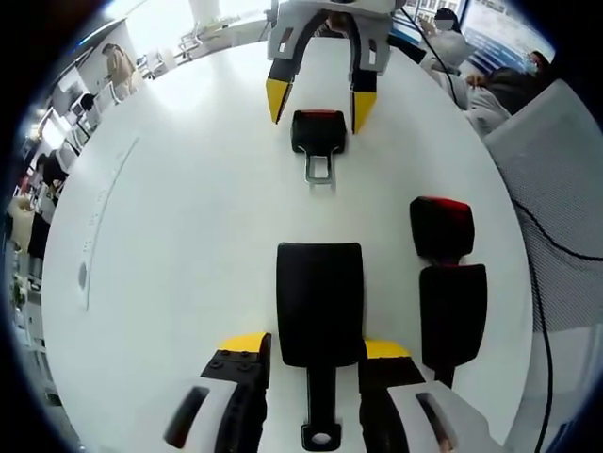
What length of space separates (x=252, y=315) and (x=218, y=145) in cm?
16.6

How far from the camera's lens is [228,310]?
12.5 cm

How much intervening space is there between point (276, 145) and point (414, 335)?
199 mm

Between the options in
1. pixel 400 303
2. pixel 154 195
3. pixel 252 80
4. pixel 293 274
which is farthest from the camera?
pixel 252 80

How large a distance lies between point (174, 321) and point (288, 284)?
0.332 ft

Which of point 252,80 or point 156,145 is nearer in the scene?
point 156,145

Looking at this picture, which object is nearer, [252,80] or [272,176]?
[272,176]

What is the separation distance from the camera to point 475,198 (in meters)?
0.16

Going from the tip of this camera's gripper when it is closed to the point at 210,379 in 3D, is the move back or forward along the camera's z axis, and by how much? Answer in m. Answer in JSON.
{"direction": "back", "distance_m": 0.058}

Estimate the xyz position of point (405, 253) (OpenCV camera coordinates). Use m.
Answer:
(0.072, 0.010, 0.140)

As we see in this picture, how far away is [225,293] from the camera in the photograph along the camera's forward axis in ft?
0.42

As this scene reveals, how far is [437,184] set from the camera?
0.16 meters

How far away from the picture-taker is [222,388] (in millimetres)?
53

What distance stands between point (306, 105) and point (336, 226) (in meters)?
0.16

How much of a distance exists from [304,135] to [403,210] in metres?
0.10

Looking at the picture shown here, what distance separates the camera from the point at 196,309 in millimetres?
124

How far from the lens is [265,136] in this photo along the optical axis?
0.577 feet

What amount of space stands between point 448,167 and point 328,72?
22.9 cm

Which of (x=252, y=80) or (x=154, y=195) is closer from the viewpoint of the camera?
(x=154, y=195)

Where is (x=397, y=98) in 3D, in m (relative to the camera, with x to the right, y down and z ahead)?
(0.122, -0.200, 0.208)

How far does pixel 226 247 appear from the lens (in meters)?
0.14

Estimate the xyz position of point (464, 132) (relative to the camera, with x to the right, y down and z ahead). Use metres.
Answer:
(0.226, -0.159, 0.195)

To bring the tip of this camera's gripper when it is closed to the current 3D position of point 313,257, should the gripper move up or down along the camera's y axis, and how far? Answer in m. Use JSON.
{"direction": "up", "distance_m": 0.049}

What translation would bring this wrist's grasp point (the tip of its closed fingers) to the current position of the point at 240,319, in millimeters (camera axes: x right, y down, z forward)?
(-51, -4, 8)

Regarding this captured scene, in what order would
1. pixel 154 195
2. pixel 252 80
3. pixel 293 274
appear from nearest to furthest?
pixel 293 274
pixel 154 195
pixel 252 80

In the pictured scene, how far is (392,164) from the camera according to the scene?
0.17 meters

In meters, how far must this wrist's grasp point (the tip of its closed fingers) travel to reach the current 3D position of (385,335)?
0.05
